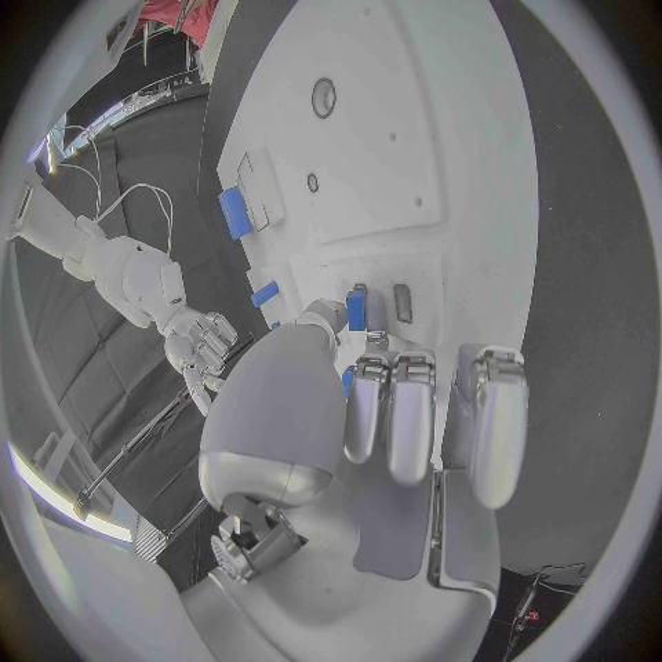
Prompt: I'd like the distance from the camera to the small blue peg at (356,308). Use millimetres.
Response: Around 134 millimeters.

Prompt: What is the distance between the camera and the spot at (259,215) (millimetres)?
Response: Around 179 millimeters.

Prompt: How far does the spot at (443,335) lie from the point of view of this shot (millimetres)?
Response: Around 119 millimeters.

Prompt: What's the depth to the spot at (482,335) (millimetres)?
Response: Around 96 millimeters.

Prompt: Which is the more distant of the spot at (290,275) and the spot at (454,173)?
Response: The spot at (290,275).

Prompt: Is the spot at (402,261) at less than 200 millimeters from the camera? Answer yes or no.
Response: Yes.

Prompt: How much distance separates the camera from the spot at (415,295) (millimetres)?
Response: Around 113 millimeters.

